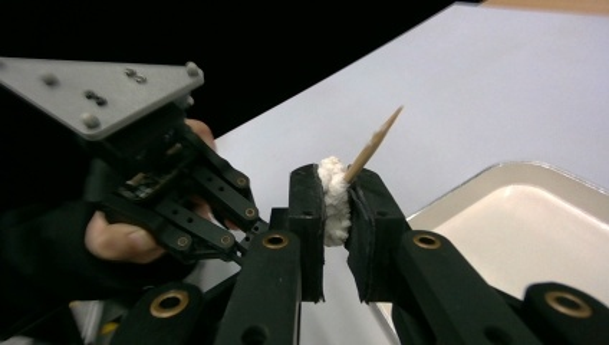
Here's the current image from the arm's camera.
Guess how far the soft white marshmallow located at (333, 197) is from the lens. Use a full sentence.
From the lens, the soft white marshmallow located at (333, 197) is about 3.8 in away.

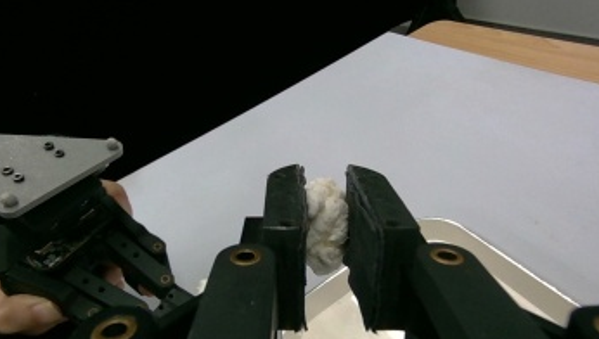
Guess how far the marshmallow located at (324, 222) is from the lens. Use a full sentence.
From the lens, the marshmallow located at (324, 222) is about 3.7 in away.

